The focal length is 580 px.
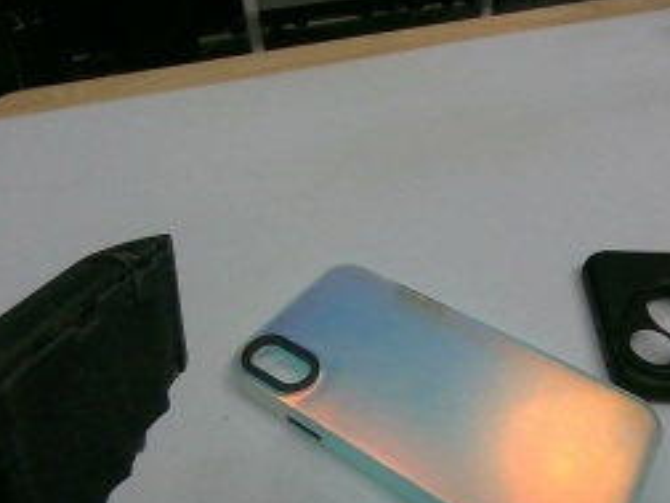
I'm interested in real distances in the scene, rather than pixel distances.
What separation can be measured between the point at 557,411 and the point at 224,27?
5.961 ft

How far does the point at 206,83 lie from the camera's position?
48.0 centimetres

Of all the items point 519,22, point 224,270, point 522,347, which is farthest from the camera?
point 519,22

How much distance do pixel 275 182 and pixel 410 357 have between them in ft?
0.49

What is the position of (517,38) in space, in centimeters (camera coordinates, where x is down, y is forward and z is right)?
(-18.2, 47.3, 15.5)

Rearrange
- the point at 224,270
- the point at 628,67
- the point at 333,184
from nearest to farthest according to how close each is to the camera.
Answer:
1. the point at 224,270
2. the point at 333,184
3. the point at 628,67

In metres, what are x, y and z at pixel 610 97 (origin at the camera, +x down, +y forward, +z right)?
(-0.108, 0.382, 0.193)

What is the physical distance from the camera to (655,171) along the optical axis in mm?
311

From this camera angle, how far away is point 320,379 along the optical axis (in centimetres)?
21.7

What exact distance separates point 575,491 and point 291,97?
0.32 meters

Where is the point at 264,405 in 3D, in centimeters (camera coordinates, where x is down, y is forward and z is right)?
(5.7, 21.9, -2.5)

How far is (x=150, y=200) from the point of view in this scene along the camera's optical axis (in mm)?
328

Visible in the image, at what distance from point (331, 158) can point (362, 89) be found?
0.312 ft

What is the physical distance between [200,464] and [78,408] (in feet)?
0.47

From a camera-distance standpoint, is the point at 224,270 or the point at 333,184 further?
the point at 333,184

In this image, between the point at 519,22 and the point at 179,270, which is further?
the point at 519,22

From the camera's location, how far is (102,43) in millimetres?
1872

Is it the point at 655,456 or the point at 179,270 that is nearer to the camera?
the point at 655,456

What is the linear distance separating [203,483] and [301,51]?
41.1cm

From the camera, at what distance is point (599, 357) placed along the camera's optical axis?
219mm

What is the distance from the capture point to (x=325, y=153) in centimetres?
35.3

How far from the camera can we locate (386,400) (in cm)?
20.9

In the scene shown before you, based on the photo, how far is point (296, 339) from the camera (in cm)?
23.2
